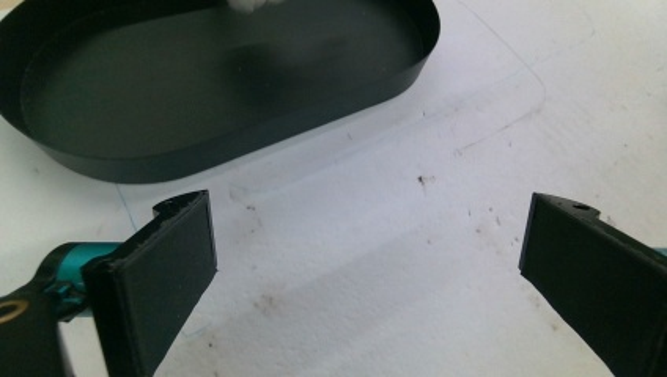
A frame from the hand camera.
pixel (510, 98) depth: 28.7 cm
pixel (230, 137)-pixel (615, 178) closer to camera: Pixel (230, 137)
pixel (169, 148) depth (from camera): 21.1 cm
depth of pixel (255, 347): 17.4 cm
true distance pixel (169, 148) to pixel (510, 98): 26.8 cm
pixel (315, 206) observed depth: 21.3 cm
